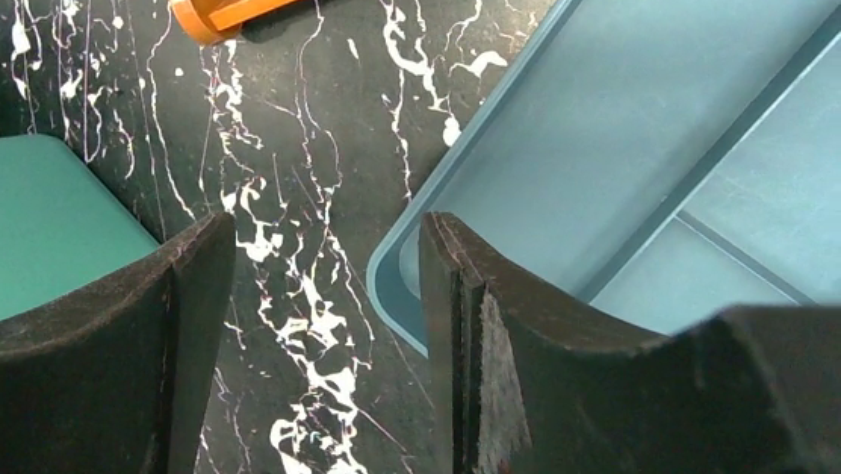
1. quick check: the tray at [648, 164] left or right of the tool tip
It's right for the tray at [648, 164].
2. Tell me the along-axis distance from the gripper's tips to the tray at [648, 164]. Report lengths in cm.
That'd be 6.0 centimeters.
